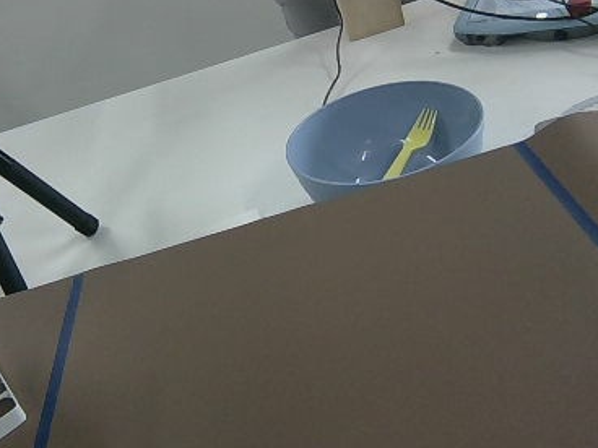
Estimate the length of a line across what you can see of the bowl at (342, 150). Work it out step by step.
Actual span: about 19.6 cm
Edges: (288, 162), (480, 103)
Span in pixels = sqrt((480 - 288)^2 + (162 - 103)^2) = 201 px
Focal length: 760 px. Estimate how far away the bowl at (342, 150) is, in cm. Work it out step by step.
Distance = focal length * actual span / span in pixels = 760 * 19.6 / 201 = 74.1 cm
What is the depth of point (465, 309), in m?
0.495
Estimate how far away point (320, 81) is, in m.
1.113
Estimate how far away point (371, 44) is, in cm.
117.4
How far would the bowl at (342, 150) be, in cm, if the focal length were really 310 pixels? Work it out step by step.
Distance = focal length * actual span / span in pixels = 310 * 19.6 / 201 = 30.2 cm
